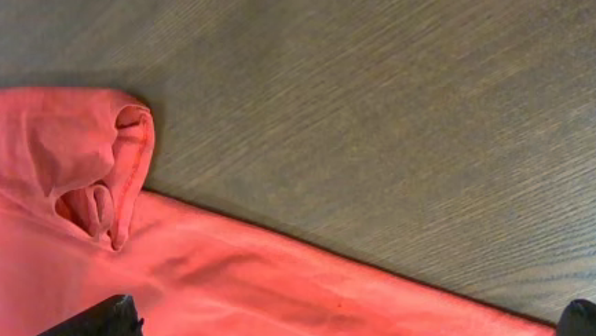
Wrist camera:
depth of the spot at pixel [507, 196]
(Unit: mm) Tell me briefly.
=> The spot at pixel [507, 196] lies at roughly 271 mm from the camera.
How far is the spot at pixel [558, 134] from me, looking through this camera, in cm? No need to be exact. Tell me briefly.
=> The spot at pixel [558, 134] sits 25 cm from the camera.
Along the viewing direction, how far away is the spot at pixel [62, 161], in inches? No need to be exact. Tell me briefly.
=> Seen from the camera, the spot at pixel [62, 161] lies at a depth of 16 in.
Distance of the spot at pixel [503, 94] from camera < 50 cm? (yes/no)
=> yes
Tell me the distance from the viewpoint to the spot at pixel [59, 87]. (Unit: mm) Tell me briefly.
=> The camera sees the spot at pixel [59, 87] at a depth of 402 mm.
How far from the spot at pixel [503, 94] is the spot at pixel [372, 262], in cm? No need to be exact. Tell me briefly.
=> The distance from the spot at pixel [372, 262] to the spot at pixel [503, 94] is 14 cm.
